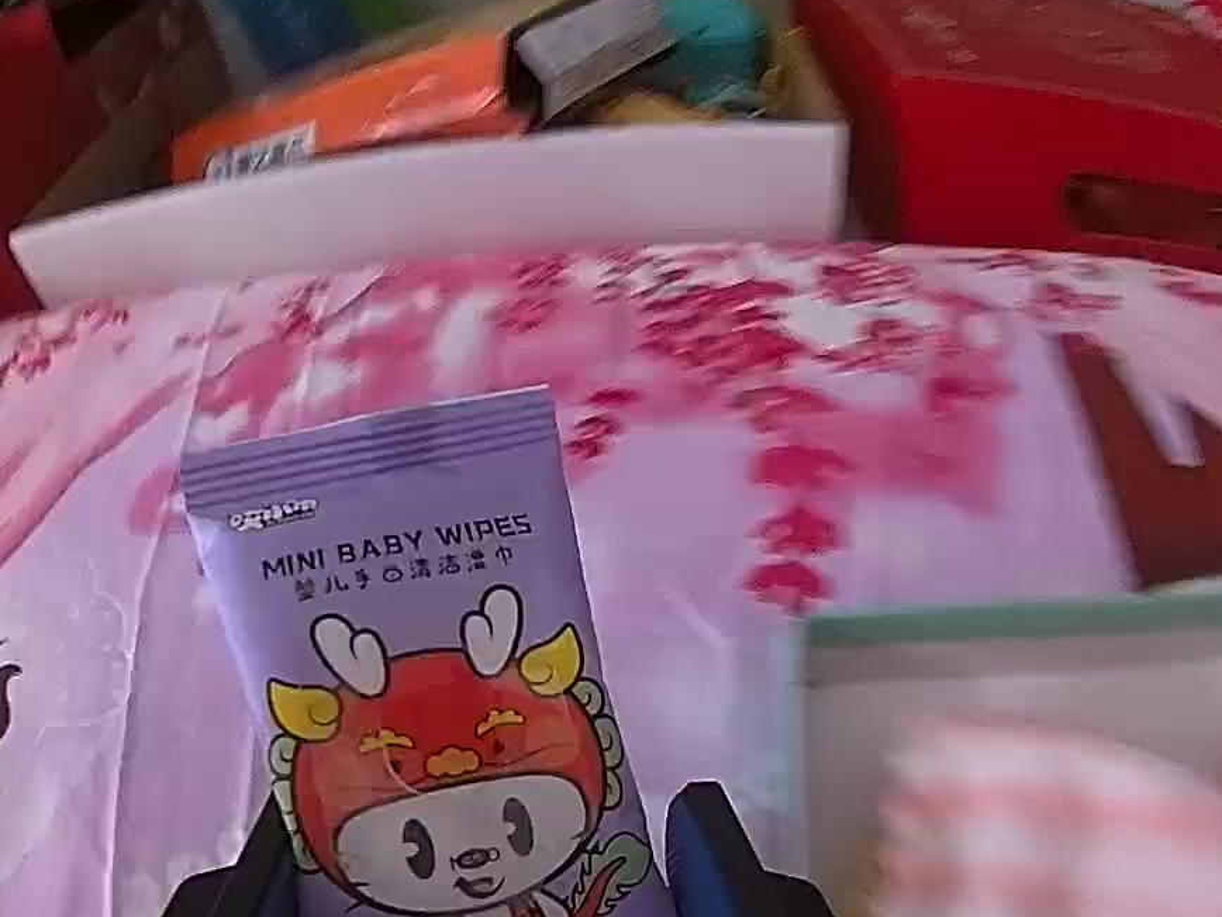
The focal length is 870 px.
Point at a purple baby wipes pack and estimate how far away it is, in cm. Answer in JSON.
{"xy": [390, 565], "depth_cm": 11.1}
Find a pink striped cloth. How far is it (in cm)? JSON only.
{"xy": [1048, 903], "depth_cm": 12.9}
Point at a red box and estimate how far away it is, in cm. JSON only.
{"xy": [1024, 114], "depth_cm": 31.5}
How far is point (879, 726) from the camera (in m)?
0.184
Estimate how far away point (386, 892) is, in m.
0.100
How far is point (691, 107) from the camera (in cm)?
42.3
